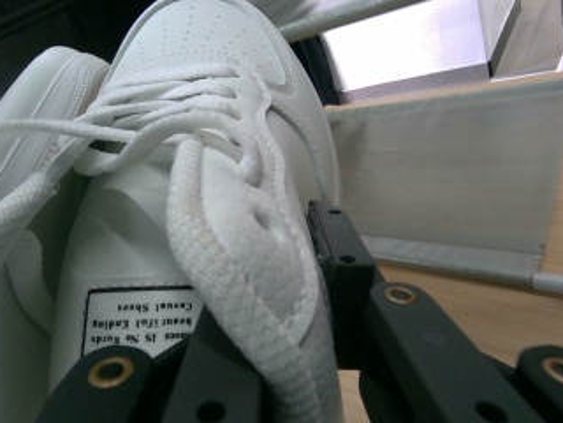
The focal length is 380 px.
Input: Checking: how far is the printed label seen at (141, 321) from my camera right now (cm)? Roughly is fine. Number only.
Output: 8
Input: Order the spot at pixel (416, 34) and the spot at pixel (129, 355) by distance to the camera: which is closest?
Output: spot at pixel (129, 355)
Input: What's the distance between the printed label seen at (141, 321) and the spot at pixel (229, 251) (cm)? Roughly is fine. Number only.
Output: 3
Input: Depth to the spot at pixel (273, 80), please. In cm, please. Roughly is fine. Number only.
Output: 14
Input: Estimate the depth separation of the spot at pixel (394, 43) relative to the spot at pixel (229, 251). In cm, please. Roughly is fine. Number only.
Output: 178
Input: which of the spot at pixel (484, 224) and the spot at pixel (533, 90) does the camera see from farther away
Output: spot at pixel (533, 90)
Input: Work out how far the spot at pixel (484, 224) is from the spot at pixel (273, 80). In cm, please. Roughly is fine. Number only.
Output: 24
